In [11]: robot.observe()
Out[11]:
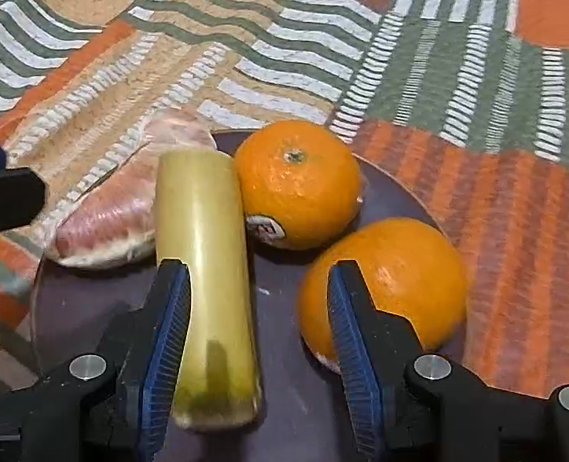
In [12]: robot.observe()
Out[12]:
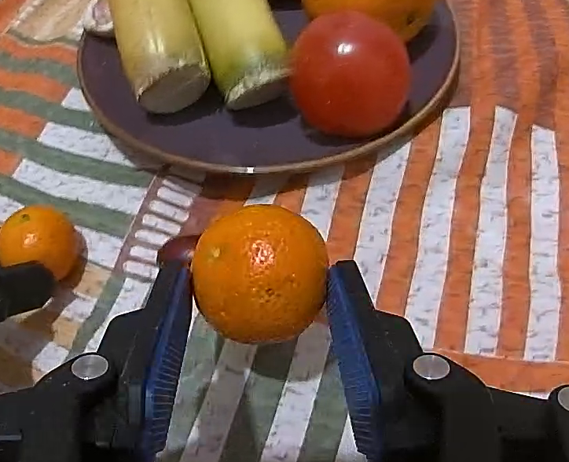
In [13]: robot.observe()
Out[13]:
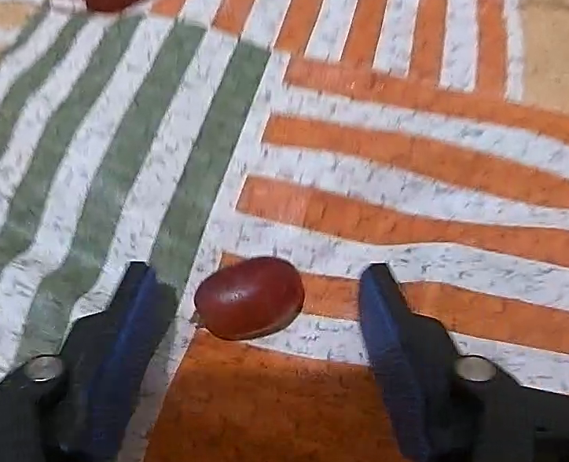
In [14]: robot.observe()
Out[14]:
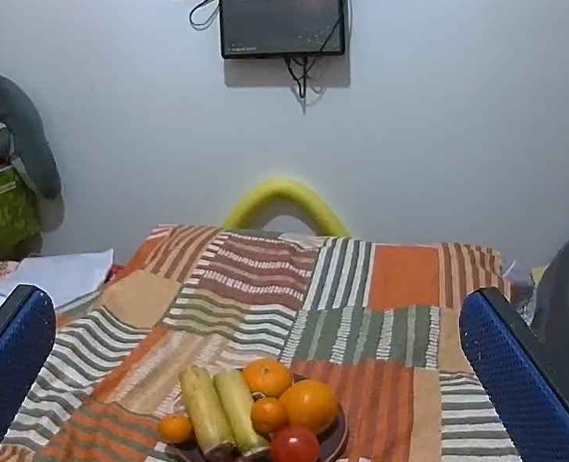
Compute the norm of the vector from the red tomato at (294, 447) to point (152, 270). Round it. 47 cm
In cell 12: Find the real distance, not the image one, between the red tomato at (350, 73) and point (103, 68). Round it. 13 cm
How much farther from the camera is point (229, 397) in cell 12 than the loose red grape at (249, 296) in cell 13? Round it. 3 cm
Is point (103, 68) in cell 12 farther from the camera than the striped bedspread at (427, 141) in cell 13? Yes
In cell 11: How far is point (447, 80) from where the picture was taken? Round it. 31 cm
